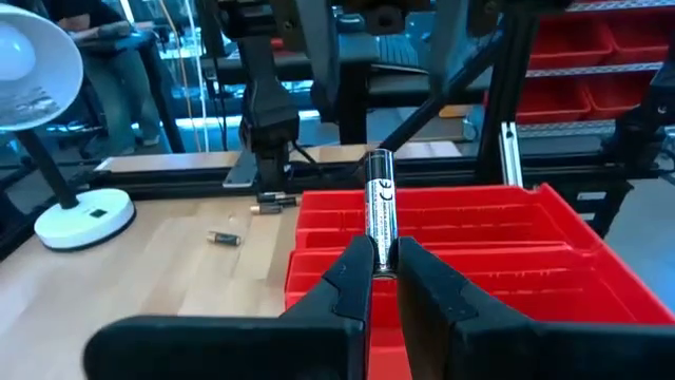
* **pixel (619, 43) vs pixel (628, 148) depth delta:** 136 centimetres
* **camera-to-pixel (554, 138) distance:** 219 centimetres
* **pixel (641, 71)/pixel (604, 233) closer to camera:** Pixel (604, 233)
* **lens-to-pixel (448, 117) distance:** 276 centimetres
* **pixel (617, 158) distance from viewpoint:** 57 centimetres
